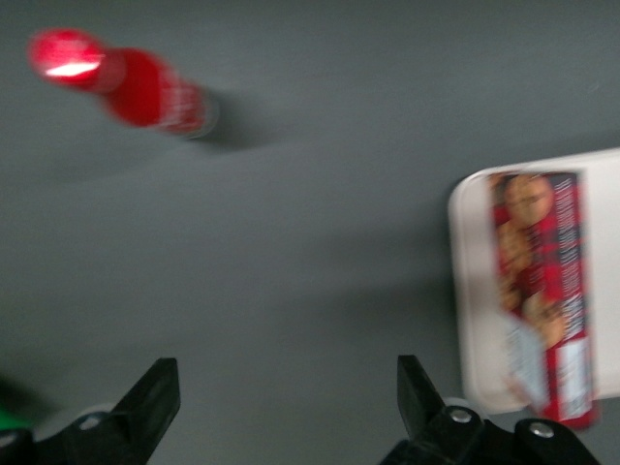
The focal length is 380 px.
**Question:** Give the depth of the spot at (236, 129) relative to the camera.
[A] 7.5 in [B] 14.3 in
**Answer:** [B]

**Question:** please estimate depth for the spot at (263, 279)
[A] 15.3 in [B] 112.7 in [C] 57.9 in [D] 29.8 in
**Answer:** [A]

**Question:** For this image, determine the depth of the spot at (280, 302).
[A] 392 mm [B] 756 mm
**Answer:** [A]

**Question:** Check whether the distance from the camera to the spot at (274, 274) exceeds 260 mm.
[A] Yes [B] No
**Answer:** [A]

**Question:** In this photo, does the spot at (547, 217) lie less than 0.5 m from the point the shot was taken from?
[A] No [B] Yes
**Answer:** [B]

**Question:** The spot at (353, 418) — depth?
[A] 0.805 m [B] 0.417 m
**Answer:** [B]

